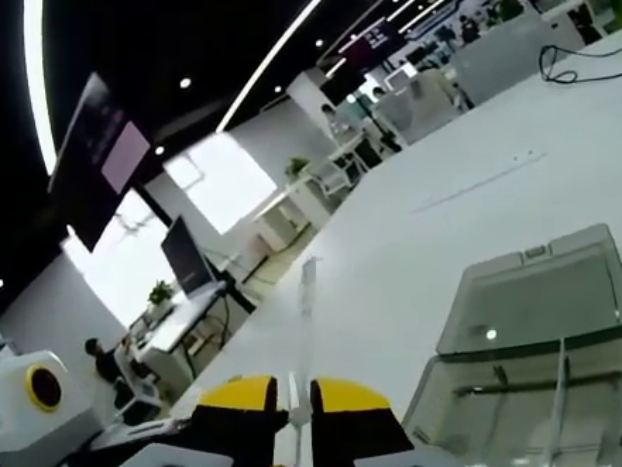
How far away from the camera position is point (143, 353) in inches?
68.99

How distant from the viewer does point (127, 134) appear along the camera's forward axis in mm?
696

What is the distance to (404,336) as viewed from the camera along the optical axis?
317 mm

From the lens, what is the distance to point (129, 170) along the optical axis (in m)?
0.74

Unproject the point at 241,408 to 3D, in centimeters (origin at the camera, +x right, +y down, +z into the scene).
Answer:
(-2.0, 5.3, 7.7)

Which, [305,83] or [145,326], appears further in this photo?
[305,83]

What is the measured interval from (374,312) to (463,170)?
37.6 centimetres

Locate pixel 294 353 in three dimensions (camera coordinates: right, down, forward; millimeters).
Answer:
(-26, 195, 458)

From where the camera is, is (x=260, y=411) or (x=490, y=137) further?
(x=490, y=137)

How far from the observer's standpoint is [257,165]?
573.7cm

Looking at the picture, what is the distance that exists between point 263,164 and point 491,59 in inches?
204.28

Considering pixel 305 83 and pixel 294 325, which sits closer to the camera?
pixel 294 325

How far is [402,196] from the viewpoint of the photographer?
0.71 meters

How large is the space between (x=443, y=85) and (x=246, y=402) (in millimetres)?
2243

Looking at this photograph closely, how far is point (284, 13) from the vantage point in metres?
3.65

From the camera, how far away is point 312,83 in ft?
17.95

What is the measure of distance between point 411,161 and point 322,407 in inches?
37.21
